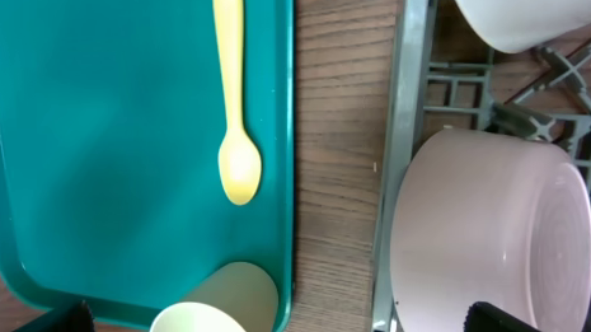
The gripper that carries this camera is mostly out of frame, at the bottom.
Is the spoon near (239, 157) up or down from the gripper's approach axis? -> In the tool frame, pointing straight at the spoon near (239, 157) requires the gripper to move down.
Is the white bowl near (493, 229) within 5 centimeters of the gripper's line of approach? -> No.
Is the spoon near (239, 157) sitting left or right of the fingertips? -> For alignment with the spoon near (239, 157), the direction of travel is left.
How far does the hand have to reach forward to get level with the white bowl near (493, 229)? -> The fingertips would draw level with the white bowl near (493, 229) after a forward move of 5.9 centimeters.
